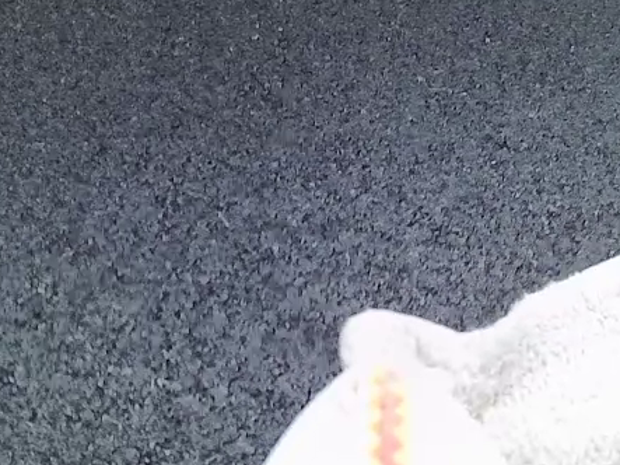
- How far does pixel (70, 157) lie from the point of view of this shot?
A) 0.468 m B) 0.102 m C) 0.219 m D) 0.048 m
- C)
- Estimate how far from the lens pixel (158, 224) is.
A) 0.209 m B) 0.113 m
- A)
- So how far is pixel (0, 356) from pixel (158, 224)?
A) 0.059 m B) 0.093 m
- A)
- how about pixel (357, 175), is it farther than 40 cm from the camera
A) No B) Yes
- A)
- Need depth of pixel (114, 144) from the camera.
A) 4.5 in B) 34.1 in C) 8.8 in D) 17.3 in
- C)
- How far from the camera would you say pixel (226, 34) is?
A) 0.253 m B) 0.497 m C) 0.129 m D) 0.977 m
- A)
